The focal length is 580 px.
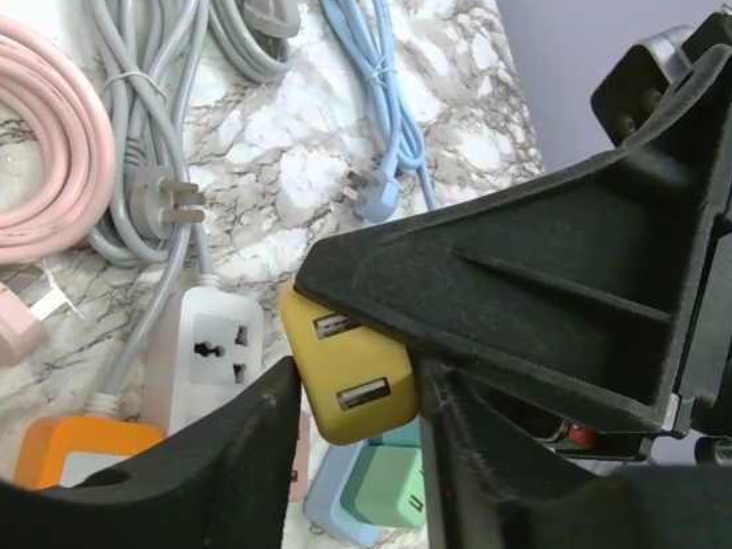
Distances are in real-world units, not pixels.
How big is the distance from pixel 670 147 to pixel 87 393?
0.26m

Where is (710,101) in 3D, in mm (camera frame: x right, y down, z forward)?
(85, -43, 140)

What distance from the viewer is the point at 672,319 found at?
0.12 meters

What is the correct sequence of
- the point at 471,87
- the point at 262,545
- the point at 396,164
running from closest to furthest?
the point at 262,545 → the point at 396,164 → the point at 471,87

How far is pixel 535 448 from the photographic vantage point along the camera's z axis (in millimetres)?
85

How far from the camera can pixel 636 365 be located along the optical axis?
12.3 cm

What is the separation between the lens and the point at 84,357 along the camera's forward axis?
0.895 ft

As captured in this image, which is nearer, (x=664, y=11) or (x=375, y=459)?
(x=375, y=459)

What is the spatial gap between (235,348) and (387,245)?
18.6 centimetres

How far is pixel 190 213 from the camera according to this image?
27.6 centimetres

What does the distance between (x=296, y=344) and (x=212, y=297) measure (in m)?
0.17

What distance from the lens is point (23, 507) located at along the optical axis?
39mm

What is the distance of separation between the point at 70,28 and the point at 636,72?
0.27 m

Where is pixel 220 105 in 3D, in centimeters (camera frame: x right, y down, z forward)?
(-8.8, -10.3, 36.0)

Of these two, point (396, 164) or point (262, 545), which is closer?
point (262, 545)

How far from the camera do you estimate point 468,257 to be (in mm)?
131

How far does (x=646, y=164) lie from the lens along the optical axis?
0.442ft

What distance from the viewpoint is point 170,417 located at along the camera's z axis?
0.870 feet

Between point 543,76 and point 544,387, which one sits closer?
point 544,387

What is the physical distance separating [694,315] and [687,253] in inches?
0.54

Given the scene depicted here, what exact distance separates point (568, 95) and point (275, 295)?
1.655ft

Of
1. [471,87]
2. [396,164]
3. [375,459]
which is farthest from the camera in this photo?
[471,87]

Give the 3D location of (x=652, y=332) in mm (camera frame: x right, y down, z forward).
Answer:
(62, 13, 122)
